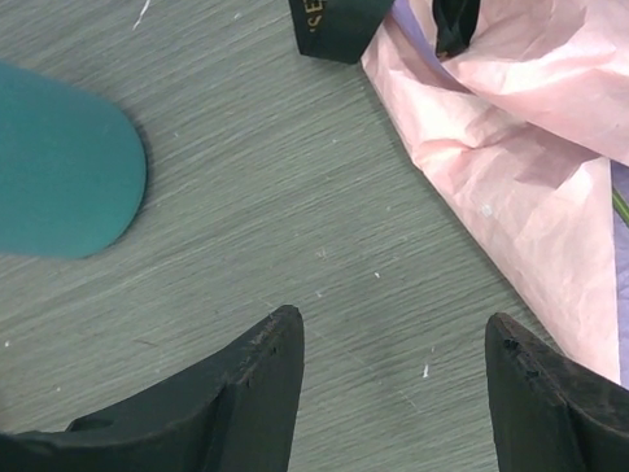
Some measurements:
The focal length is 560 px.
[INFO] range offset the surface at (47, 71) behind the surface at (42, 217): 9 cm.
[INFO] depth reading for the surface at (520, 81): 23 cm.
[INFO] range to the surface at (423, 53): 27 cm.
